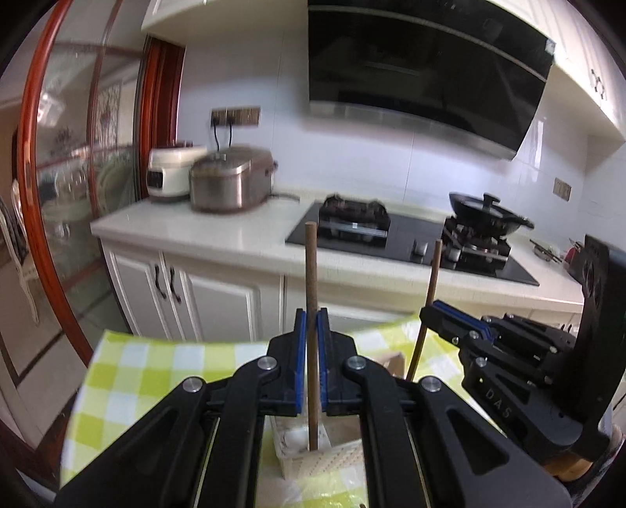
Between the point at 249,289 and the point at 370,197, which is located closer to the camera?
the point at 249,289

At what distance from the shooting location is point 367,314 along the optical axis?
57.5 cm

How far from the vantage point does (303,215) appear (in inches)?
31.50

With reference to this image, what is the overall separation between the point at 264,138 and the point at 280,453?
108.9 cm

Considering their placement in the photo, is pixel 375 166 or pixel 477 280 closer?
pixel 477 280

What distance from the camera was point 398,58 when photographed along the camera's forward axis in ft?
1.820

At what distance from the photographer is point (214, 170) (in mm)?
668

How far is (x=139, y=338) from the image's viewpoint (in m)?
0.363

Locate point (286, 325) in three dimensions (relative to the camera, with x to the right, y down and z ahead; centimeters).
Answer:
(-7.0, 18.6, 64.1)

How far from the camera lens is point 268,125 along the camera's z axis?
3.084 feet

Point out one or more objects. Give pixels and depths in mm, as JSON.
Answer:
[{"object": "lidded wok", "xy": [491, 215], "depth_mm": 567}, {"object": "kitchen counter", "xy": [218, 234], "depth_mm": 608}, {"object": "green-and-white checked cloth", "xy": [128, 375], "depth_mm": 283}]

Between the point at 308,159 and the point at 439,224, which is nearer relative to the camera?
the point at 439,224

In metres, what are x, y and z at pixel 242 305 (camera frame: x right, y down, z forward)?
(-0.190, 0.133, 0.633)

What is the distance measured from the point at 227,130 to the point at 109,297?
1.027 m

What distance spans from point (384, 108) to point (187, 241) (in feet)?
2.608

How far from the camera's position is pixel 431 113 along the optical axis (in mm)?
697

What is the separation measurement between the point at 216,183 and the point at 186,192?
237 millimetres

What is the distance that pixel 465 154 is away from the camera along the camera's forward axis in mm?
839
